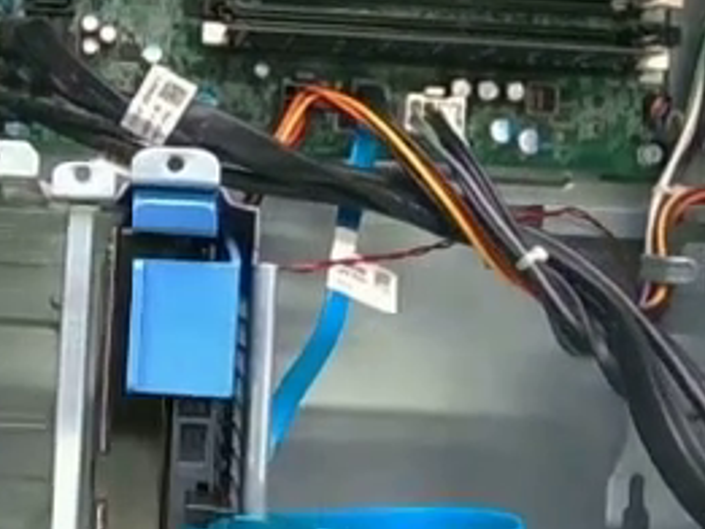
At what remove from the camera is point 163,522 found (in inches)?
8.36

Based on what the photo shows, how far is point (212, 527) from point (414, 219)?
0.125m

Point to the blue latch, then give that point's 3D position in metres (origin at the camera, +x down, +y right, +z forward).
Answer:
(182,319), at (0.011, -0.033, 0.207)

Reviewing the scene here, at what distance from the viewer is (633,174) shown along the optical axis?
375 mm

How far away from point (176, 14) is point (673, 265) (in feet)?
0.567

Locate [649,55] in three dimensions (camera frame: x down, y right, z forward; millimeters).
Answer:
(-66, 91, 350)

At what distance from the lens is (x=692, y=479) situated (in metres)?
0.267

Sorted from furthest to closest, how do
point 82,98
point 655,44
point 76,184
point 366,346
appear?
point 366,346, point 655,44, point 82,98, point 76,184

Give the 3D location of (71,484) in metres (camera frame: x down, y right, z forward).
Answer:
(0.043, -0.055, 0.207)

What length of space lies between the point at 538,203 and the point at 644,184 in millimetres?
37

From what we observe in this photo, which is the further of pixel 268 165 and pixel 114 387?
pixel 268 165

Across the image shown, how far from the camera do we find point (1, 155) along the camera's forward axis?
0.198m

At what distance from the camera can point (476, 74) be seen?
359 mm

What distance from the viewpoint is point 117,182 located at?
0.670 feet

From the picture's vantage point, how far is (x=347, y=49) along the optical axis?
342mm

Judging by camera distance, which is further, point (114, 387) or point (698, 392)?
point (698, 392)

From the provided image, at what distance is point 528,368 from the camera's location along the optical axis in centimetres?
39.0

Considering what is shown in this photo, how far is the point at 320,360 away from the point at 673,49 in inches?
6.80
